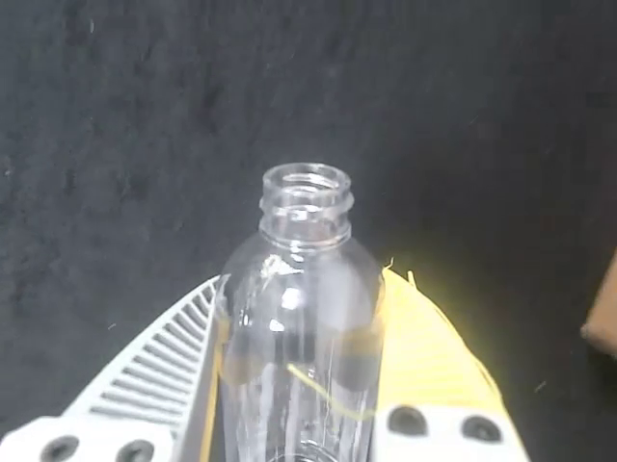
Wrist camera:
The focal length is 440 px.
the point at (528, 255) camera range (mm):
183
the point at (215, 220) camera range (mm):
187
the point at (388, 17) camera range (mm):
175
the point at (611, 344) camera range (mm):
174
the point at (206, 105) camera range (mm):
182
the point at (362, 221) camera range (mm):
185
